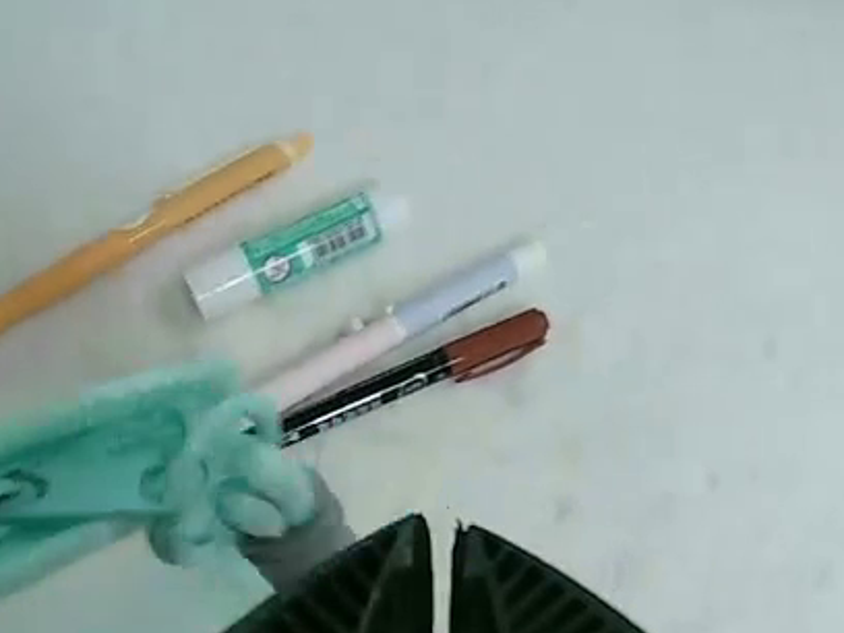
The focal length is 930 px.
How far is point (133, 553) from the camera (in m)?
0.305
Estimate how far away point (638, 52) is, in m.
0.383
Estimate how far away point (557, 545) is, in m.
0.327
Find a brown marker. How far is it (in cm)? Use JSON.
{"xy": [416, 373], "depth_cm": 32.8}
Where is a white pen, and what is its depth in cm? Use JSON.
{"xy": [416, 309], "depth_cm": 33.7}
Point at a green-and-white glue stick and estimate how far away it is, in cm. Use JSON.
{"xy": [296, 249], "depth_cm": 32.6}
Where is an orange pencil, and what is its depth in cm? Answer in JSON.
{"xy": [129, 236], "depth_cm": 32.8}
